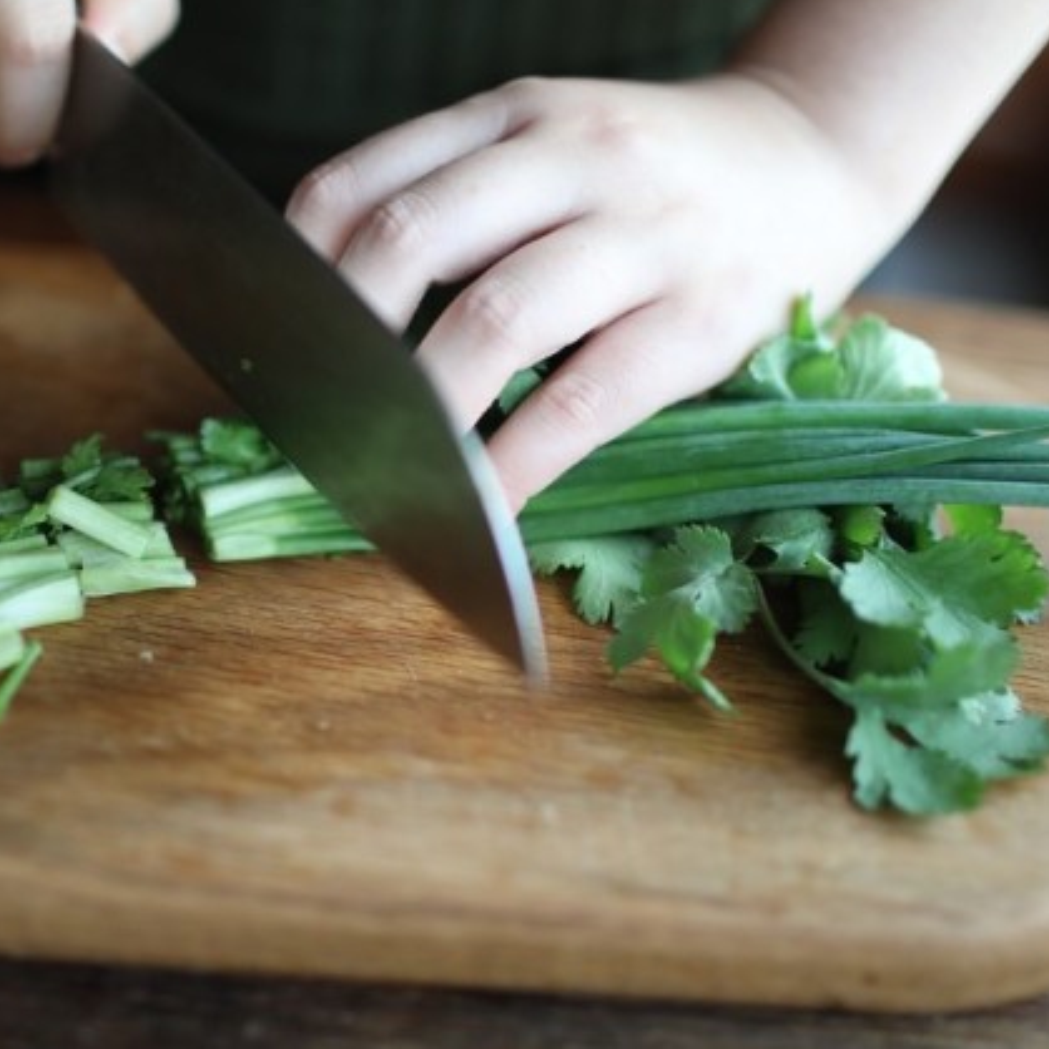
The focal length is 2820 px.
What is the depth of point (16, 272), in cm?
74.7
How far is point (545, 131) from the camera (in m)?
0.642
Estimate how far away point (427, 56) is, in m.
0.786
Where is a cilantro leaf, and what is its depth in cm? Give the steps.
Pixel: (944, 731)
Endpoints: (851, 756), (1047, 721)
Apparent size = √((1047 − 851)² + (756 − 721)²) = 199 px
Real size ≈ 4.1 cm
Depth = focal length × real size / apparent size = 2820 × 4.1 / 199 = 58.1 cm
